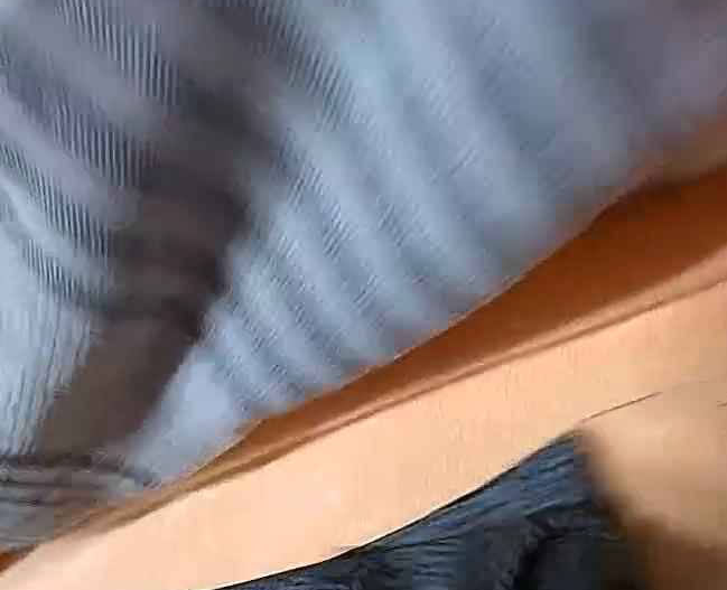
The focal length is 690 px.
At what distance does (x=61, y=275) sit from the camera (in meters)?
0.122

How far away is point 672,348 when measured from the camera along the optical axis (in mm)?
136

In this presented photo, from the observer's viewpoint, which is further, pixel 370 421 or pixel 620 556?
pixel 370 421

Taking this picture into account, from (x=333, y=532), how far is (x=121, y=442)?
0.062 meters

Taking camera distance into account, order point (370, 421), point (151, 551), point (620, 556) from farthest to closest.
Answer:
point (151, 551) → point (370, 421) → point (620, 556)

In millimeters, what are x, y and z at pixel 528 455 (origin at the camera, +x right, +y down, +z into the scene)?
(37, 36, 149)

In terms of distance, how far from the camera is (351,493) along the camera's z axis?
18.0cm

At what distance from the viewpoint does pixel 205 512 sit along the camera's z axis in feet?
0.710

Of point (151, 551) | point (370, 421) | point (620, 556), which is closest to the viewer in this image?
point (620, 556)

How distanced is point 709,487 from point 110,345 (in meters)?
0.127

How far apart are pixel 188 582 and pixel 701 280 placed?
0.611ft

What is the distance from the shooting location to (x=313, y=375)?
146 millimetres

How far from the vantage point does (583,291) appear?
0.154 m

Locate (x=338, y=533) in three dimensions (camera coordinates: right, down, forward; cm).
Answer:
(-0.8, 6.4, 17.9)

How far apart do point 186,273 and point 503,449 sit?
8.3 centimetres

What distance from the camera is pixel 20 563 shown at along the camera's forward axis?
0.299m

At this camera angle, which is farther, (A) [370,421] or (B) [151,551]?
(B) [151,551]

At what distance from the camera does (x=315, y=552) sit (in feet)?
0.597

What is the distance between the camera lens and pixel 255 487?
204 millimetres

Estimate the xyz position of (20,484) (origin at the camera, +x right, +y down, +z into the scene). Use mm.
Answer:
(-100, 50, 176)

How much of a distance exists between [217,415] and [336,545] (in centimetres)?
5.0

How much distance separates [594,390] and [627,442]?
0.050 ft
